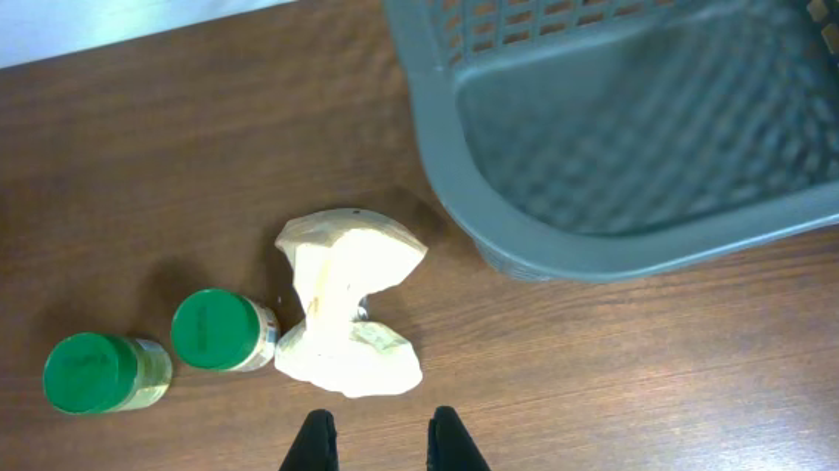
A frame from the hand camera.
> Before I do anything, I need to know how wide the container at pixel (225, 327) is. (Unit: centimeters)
About 9 cm across.
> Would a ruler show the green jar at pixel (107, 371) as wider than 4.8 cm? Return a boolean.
true
